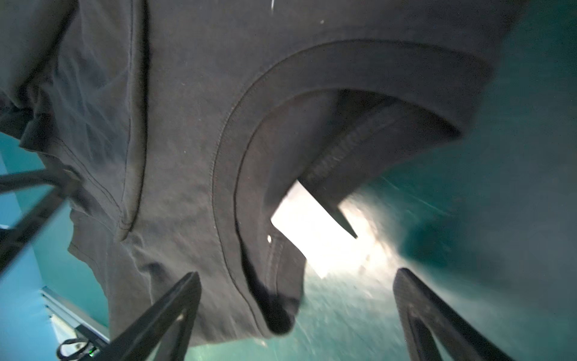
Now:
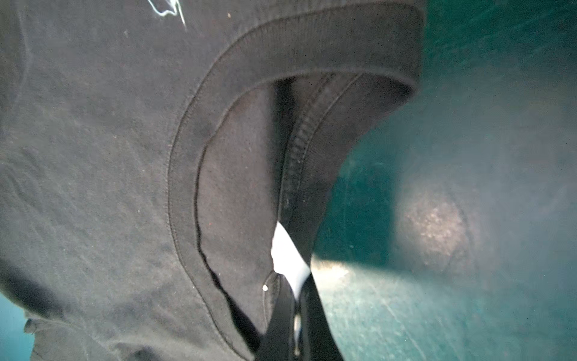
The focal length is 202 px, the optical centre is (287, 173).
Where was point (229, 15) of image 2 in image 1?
moved
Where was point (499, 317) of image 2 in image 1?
out of view
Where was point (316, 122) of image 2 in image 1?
moved
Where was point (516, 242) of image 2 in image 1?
out of view
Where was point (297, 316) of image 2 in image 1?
moved
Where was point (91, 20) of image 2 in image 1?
out of view
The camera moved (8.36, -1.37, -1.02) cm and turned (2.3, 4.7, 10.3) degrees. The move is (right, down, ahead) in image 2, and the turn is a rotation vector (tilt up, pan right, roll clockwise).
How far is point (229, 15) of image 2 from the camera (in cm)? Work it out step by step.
Same point in image 1: it moved, so can't triangulate
Depth by eye ≈ 7.7 cm
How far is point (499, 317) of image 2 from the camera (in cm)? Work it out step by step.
Same point in image 1: out of view, so can't triangulate
Depth by eye ≈ 8.6 cm
